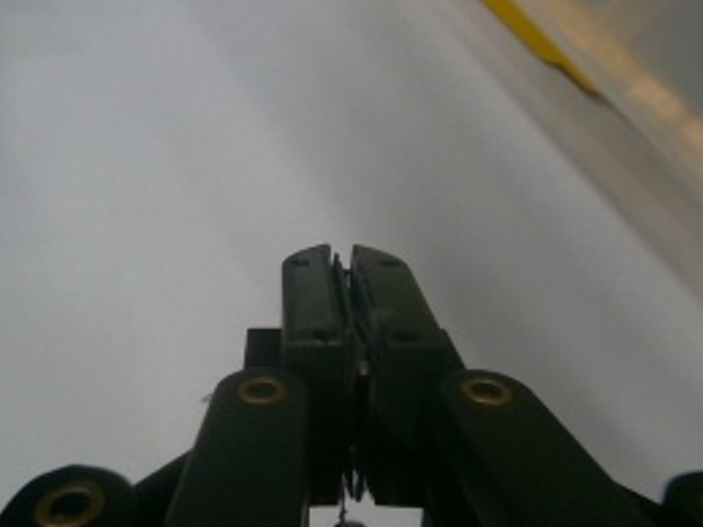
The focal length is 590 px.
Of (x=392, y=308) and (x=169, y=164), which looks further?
(x=169, y=164)

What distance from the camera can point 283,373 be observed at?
0.252 ft

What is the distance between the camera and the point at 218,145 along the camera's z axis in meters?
0.284

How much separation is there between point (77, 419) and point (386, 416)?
0.715 ft

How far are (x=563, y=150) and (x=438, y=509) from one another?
9.41 inches

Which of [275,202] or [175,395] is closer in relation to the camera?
[175,395]

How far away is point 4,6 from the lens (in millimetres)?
307

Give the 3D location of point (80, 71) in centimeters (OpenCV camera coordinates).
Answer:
(-14.3, -10.1, 29.6)

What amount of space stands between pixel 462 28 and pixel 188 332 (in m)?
0.198

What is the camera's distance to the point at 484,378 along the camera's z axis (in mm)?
76

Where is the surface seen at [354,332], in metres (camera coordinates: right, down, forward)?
(0.000, 0.010, 0.089)

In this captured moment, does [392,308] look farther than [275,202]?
No

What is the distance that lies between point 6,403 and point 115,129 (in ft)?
0.465

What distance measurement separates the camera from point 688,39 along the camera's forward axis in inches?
9.29

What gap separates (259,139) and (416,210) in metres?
0.083

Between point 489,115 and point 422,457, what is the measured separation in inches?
9.27

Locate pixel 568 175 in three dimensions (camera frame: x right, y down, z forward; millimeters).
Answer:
(96, -40, 278)

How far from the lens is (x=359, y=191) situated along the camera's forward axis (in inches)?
10.90

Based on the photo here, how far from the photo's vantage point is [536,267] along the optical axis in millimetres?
267

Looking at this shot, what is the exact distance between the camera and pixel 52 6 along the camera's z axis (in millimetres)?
307

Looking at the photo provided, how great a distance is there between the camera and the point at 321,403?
0.081 metres

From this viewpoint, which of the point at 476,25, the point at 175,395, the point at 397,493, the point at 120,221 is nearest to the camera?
the point at 397,493

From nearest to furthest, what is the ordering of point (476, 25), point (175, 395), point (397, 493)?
point (397, 493), point (175, 395), point (476, 25)
